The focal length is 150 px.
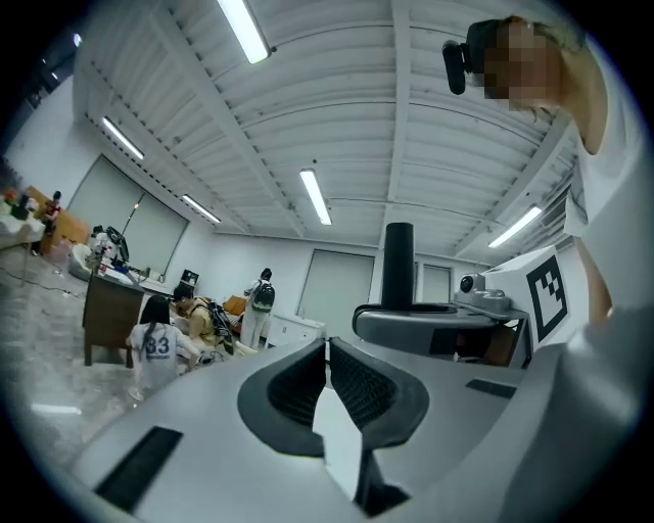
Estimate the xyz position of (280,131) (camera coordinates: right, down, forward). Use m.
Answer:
(-0.559, -1.637, 1.518)

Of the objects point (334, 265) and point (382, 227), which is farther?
point (334, 265)

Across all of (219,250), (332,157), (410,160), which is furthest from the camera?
(219,250)

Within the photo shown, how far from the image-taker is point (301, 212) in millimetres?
3182

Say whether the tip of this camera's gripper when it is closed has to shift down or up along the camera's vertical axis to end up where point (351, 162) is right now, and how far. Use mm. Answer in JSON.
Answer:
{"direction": "up", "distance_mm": 1387}

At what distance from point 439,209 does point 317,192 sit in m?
1.762

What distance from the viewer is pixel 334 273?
371.7 centimetres

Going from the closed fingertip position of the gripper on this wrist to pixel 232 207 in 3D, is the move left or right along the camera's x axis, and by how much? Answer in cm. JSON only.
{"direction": "left", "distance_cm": 241.6}

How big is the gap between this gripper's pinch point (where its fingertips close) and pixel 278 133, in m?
2.296

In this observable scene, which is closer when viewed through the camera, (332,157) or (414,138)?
(414,138)

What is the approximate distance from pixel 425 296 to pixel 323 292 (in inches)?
92.03

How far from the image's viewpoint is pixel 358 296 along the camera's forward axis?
3404mm

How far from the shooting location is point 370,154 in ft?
5.339

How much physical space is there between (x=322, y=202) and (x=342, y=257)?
1.829 m

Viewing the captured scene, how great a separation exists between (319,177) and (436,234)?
245.4 centimetres

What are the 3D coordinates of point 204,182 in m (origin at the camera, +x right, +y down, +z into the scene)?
(-2.647, -1.789, 2.640)

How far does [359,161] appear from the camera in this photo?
5.796 ft

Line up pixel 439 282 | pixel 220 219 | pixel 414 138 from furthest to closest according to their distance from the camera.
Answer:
pixel 220 219
pixel 439 282
pixel 414 138

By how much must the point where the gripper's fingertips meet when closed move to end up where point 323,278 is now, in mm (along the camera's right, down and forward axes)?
(-70, 300, 3620)

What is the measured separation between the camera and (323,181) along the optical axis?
87.77 inches

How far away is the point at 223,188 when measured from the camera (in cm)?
279.6

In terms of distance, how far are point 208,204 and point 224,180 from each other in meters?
0.997

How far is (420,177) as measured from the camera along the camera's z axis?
1695 mm

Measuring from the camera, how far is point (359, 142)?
1.508 meters

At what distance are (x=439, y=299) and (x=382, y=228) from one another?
6.829 feet

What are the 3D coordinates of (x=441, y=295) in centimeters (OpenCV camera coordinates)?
(260.0, 71.6, 296.0)

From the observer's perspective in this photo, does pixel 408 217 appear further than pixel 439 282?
No
